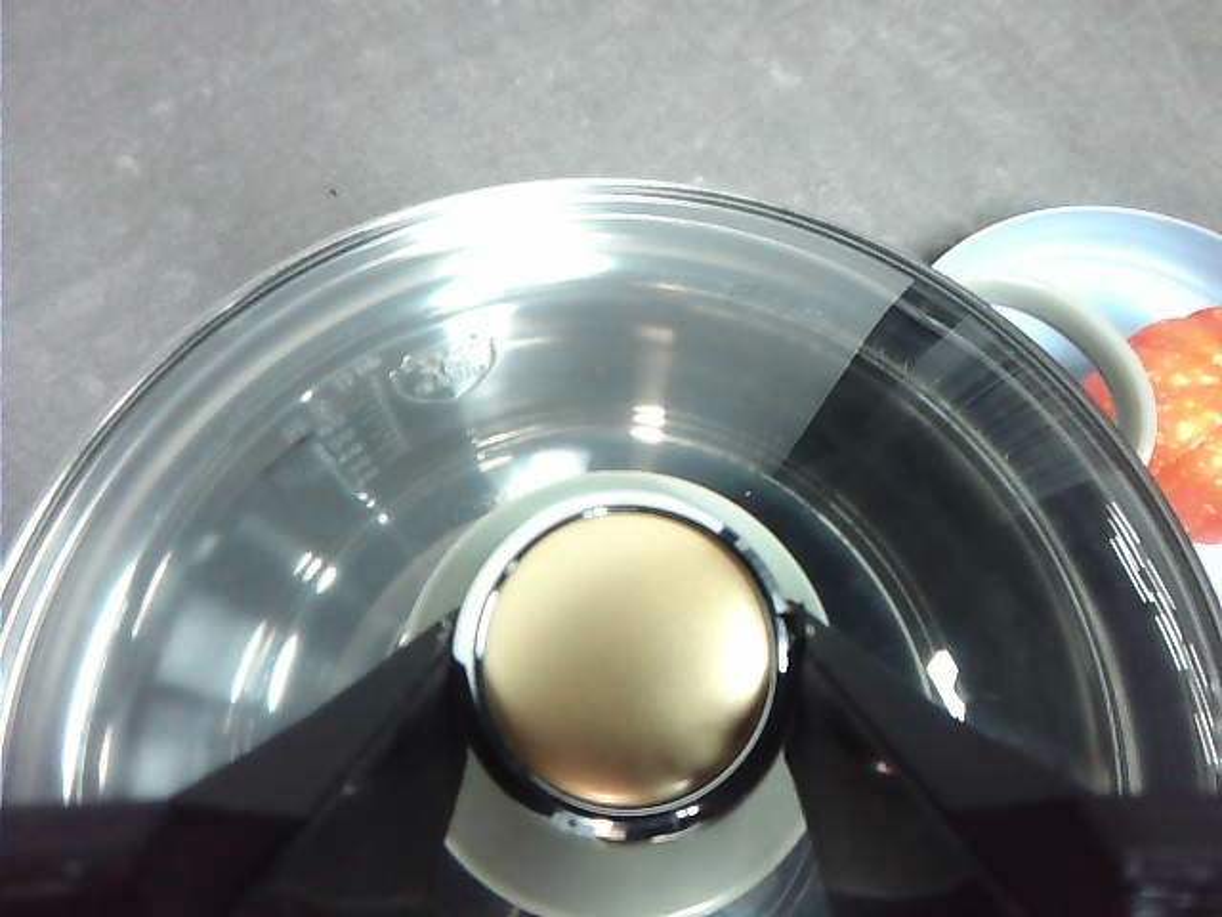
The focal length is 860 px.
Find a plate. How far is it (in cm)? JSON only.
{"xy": [1142, 266], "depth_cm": 35.8}
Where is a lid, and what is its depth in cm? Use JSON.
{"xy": [499, 354], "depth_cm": 20.8}
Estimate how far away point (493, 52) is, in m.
0.401
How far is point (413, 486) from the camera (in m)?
0.214
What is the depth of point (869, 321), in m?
0.195
